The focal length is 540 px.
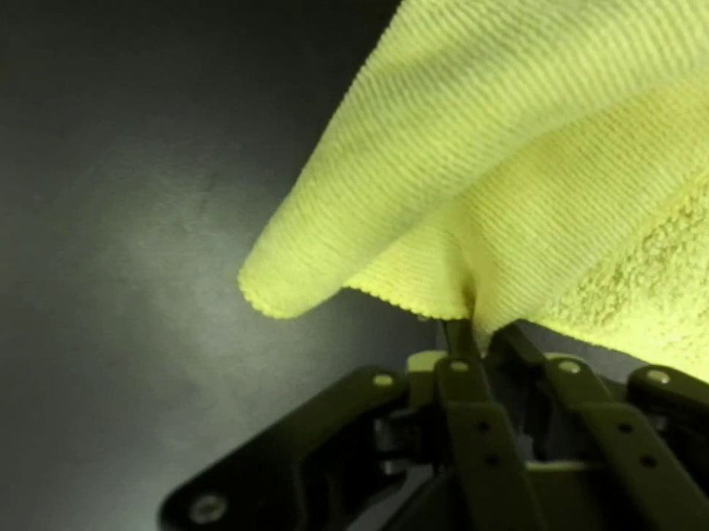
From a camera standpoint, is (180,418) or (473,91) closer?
(473,91)

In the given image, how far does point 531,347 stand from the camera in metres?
0.139

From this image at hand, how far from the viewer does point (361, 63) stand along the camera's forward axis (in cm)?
13.9

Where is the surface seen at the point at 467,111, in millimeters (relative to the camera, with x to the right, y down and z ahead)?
(23, -31, 109)

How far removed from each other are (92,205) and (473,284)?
0.116 m

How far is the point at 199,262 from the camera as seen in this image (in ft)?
0.568

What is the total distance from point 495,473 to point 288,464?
3.5 centimetres

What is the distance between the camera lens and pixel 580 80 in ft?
0.342

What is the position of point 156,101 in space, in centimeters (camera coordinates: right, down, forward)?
(-5.4, -4.5, 15.0)

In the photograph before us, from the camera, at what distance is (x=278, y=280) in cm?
14.1

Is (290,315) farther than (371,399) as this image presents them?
Yes

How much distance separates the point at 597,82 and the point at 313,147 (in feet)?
0.246

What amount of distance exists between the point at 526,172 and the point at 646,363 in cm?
8.1

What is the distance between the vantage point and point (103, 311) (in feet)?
0.613

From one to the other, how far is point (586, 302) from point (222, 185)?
0.110m

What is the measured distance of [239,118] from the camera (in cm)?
14.9

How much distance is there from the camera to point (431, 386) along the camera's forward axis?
0.124m

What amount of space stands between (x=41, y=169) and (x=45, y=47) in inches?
1.40

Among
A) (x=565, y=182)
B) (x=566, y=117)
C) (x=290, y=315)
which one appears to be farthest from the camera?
(x=290, y=315)

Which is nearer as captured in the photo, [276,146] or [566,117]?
[566,117]

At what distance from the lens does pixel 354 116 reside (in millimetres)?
121

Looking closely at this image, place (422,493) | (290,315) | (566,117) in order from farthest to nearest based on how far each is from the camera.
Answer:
(290,315) > (566,117) > (422,493)

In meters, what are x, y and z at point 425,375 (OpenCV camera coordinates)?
(0.017, 0.027, 0.132)
